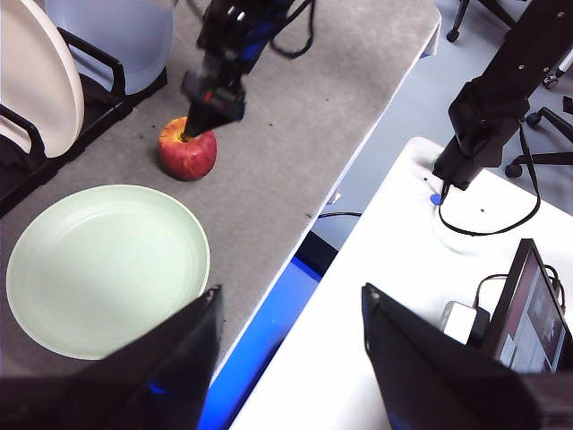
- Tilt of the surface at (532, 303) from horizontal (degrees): 36
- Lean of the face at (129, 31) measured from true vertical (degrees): 39
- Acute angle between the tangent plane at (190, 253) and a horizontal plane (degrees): 26
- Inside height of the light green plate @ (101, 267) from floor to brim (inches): 0.8
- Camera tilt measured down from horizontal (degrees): 59
